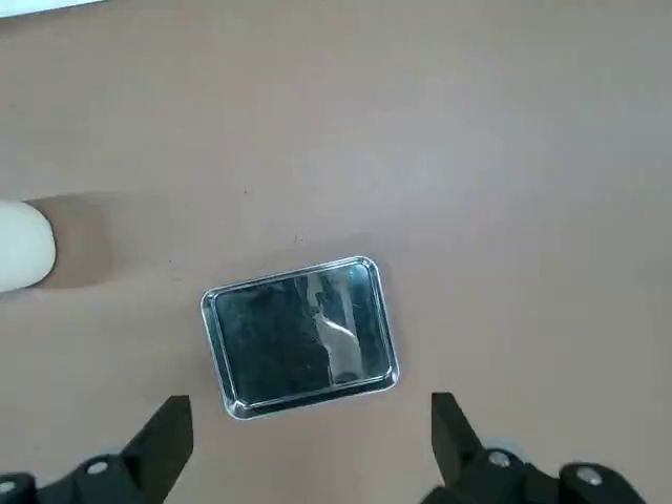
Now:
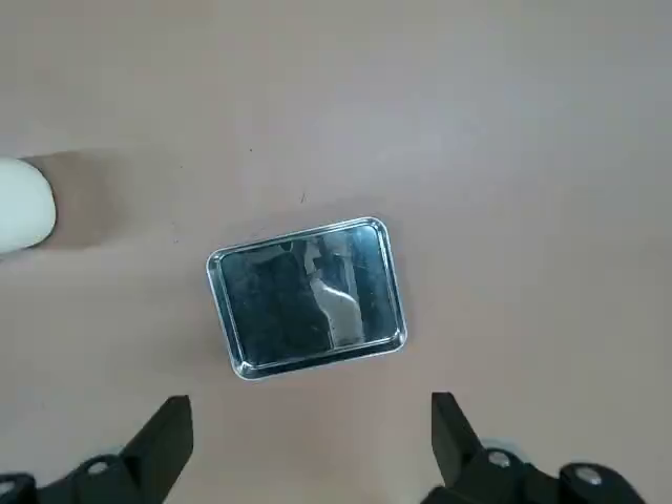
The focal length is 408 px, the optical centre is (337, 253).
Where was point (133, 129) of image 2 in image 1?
[133, 172]
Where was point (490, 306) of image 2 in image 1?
[484, 341]
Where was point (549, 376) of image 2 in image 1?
[547, 412]
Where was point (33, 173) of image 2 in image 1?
[34, 215]
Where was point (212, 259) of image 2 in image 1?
[206, 298]
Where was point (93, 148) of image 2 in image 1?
[94, 191]
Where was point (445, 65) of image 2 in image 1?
[432, 109]
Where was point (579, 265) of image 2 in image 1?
[570, 299]
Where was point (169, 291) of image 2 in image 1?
[165, 329]
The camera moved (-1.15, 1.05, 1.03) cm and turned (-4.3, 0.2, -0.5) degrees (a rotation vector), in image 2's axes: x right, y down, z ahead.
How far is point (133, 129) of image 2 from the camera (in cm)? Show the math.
Same point in image 1: (133, 172)
Lens distortion: small
Without the rotation = (133, 172) rotated by (4.3, -0.2, 0.5) degrees = (128, 138)
Shift in y = 138 - 129 = 9 px, too small to triangulate
Depth: about 57.8 cm
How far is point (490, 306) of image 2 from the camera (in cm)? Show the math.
Same point in image 1: (484, 341)
Lens distortion: small
Without the rotation = (484, 341) rotated by (4.3, -0.2, 0.5) degrees = (480, 311)
Shift in x = 480 - 490 = -10 px
Pixels from centre = 480 - 337 = 143 px
Depth = (focal length * move right - pixels from centre * move ahead) / shift = (408 * (-1.15) - 143 * 1.03) / (-10) = (-469.2 - 147.29) / (-10) = -616.49 / (-10) = 61.6 cm
